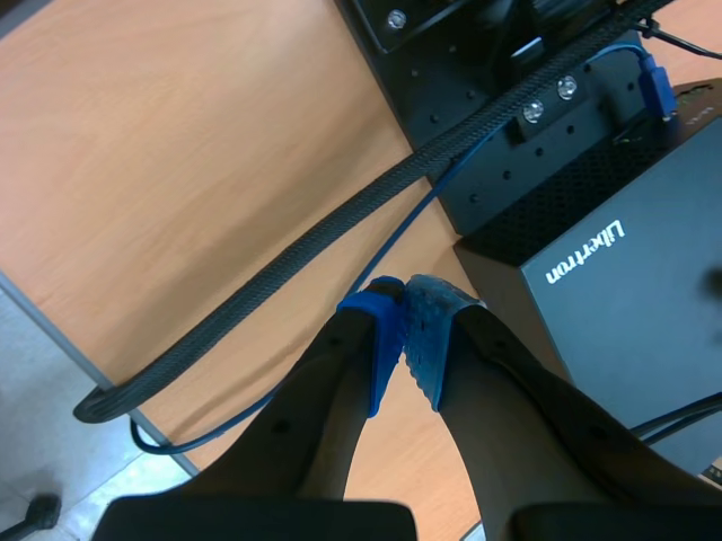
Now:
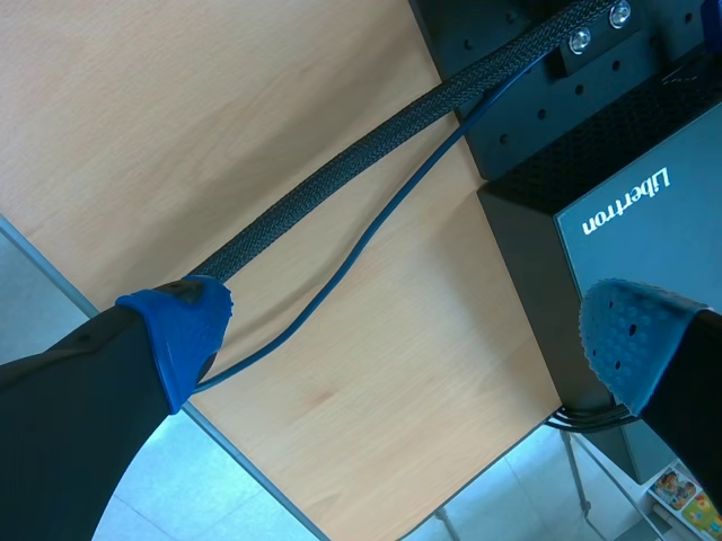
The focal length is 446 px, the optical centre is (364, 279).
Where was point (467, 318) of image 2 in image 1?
hidden
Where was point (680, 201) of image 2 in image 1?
[636, 250]
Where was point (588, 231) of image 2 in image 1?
[552, 280]
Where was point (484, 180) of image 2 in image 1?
[459, 236]
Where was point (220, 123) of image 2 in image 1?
[214, 197]
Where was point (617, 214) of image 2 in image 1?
[578, 264]
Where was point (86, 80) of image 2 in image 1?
[96, 166]
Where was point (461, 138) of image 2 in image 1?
[435, 199]
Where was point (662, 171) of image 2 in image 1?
[615, 223]
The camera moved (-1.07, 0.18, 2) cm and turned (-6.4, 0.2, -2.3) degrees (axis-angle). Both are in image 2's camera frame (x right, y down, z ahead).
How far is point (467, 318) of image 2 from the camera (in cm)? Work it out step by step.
Same point in image 1: hidden, so can't triangulate
Depth by eye ≈ 32.7 cm
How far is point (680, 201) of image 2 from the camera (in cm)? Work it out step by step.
Same point in image 1: (636, 250)
Lens distortion: small
With the camera's turn undone = (636, 250) rotated by (6.4, -0.2, 2.3) degrees = (639, 211)
Shift in x = 639 − 680 = -41 px
Pixels from centre = 639 − 364 = 275 px
Depth = (focal length × move right − pixels from centre × move ahead) / shift = (446 × (-1.07) − 275 × 2) / (-41) = (-477.22 − 550) / (-41) = -1027.22 / (-41) = 25.1 cm
